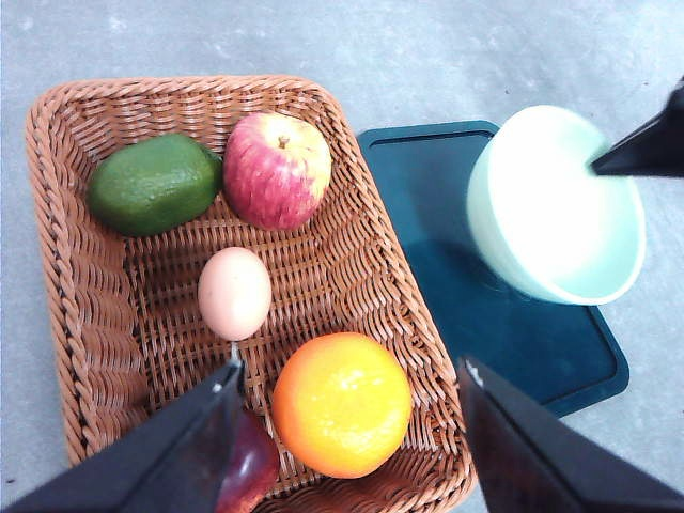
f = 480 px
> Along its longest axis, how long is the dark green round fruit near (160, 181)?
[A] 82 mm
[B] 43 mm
A
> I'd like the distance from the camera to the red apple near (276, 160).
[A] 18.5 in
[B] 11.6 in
B
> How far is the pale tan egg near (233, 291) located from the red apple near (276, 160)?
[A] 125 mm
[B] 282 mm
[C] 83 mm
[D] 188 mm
C
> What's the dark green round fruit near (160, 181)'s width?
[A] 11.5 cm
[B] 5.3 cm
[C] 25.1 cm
B
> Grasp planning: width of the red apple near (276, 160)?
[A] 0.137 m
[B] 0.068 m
B
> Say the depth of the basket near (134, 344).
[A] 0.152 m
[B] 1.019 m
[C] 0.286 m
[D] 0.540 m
C
